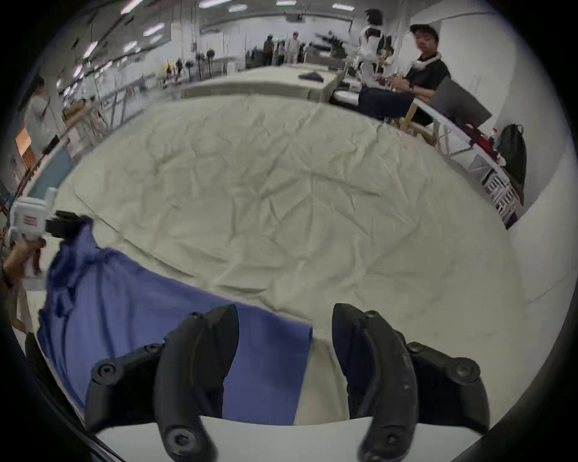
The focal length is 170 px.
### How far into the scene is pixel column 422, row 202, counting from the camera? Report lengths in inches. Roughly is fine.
11

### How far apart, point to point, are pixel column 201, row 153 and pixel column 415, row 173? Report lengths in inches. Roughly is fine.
19

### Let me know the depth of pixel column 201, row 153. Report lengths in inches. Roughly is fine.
12

